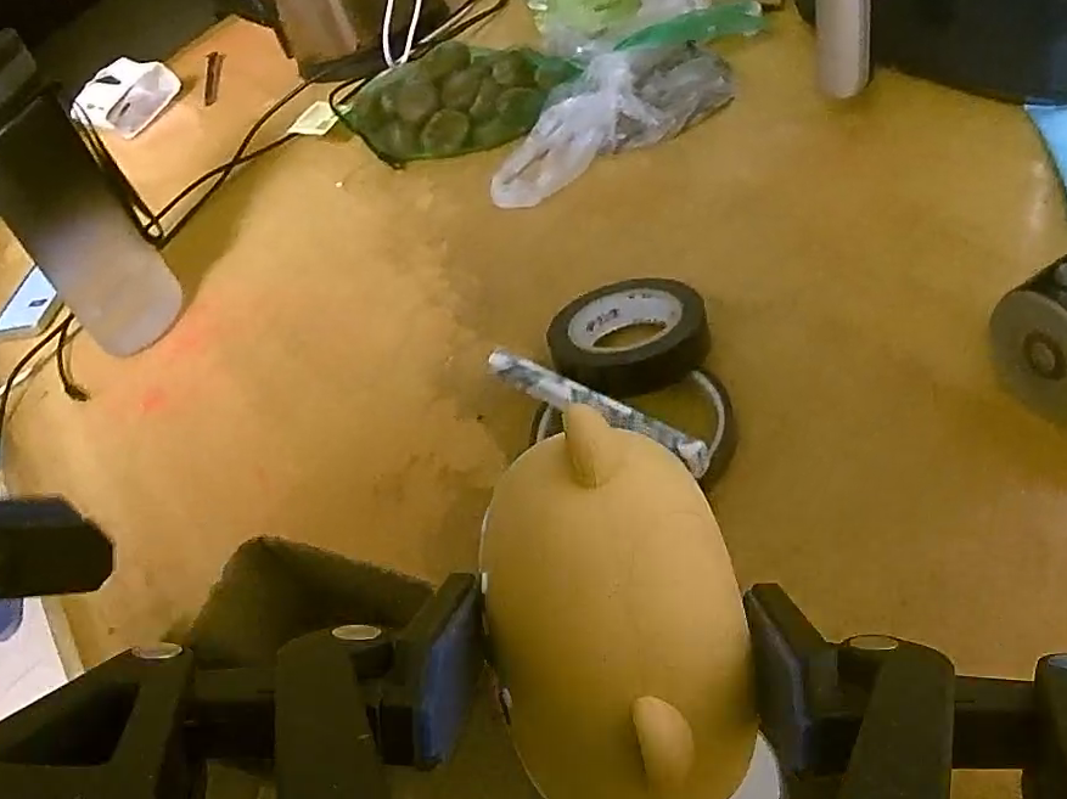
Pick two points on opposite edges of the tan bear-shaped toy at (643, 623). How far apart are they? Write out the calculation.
Actual size ≈ 3.3 cm
Endpoints: (493, 654), (742, 604)
Size in the image = sqrt((742 - 493)^2 + (654 - 604)^2) = 254 px
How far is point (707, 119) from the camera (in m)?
0.55
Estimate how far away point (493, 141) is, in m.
0.59
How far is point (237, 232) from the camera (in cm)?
61.0
